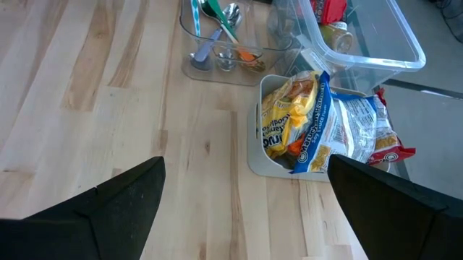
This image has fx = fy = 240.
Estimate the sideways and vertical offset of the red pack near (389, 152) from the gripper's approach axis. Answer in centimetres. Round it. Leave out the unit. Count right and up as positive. (21, -9)
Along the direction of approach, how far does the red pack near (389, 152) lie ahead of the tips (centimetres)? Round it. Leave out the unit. 19
